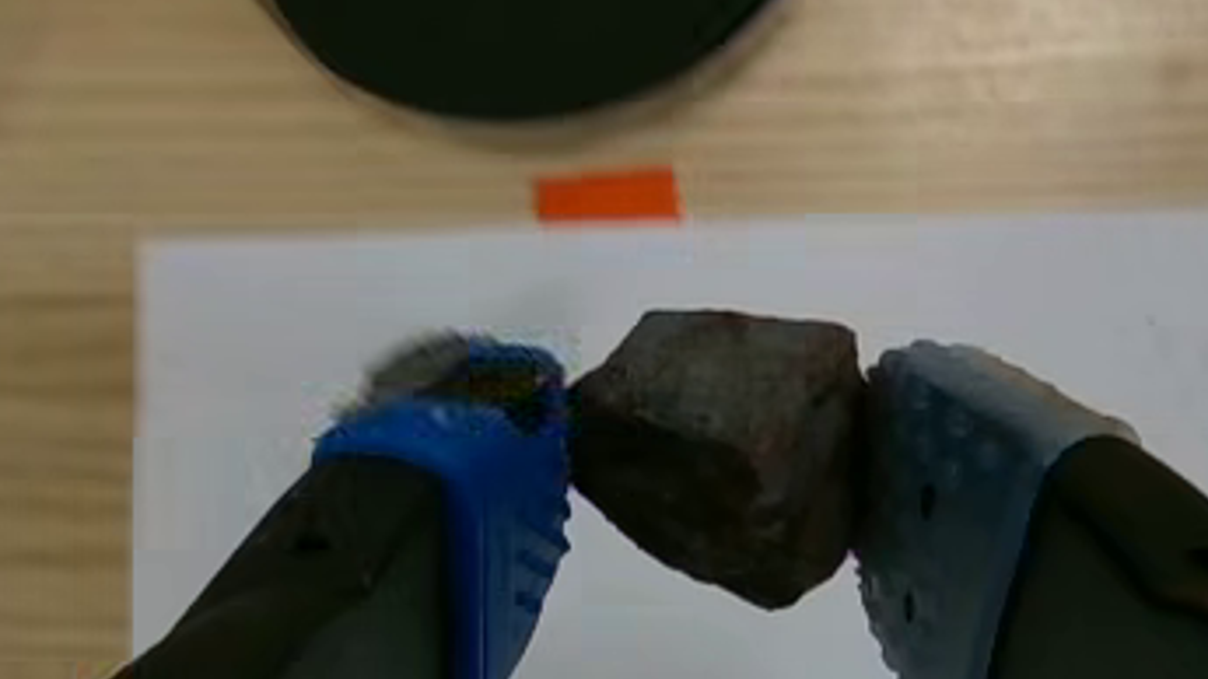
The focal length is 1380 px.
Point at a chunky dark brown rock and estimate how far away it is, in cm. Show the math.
Pixel: (716, 425)
Opposite edges: (572, 449), (855, 466)
Size in the image = sqrt((855 - 572)^2 + (466 - 449)^2) = 284 px
Physical size: about 2.7 cm
Distance from the camera = focal length * physical size / size in the image = 1380 * 2.7 / 284 = 13.1 cm
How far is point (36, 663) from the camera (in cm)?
19.3
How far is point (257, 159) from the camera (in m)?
0.20
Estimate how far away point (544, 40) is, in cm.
19.1
